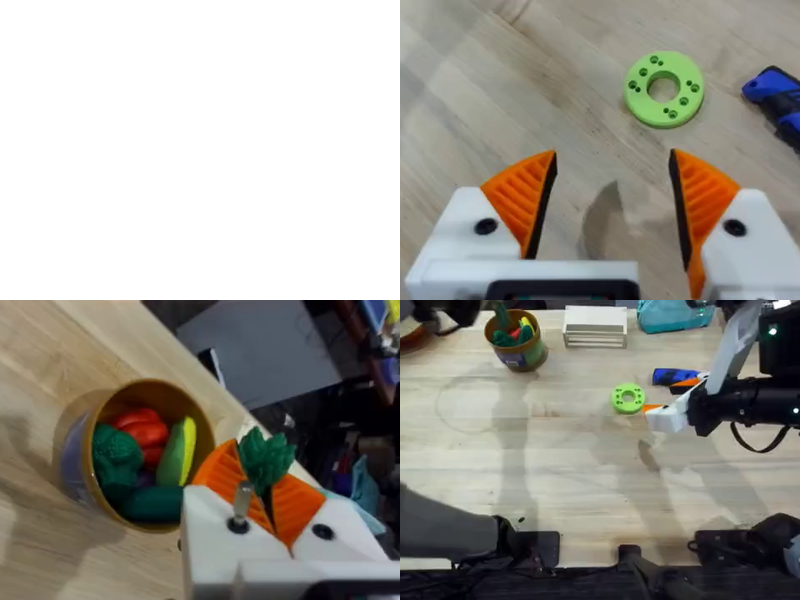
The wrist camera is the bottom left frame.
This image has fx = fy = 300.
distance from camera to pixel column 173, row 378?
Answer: Roughly 0.418 m
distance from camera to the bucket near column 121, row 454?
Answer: Roughly 0.242 m
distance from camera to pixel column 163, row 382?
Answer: Roughly 0.276 m
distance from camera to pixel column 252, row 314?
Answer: Roughly 1.340 m
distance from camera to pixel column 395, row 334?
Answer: Roughly 1.438 m
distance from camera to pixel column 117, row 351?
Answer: Roughly 0.359 m
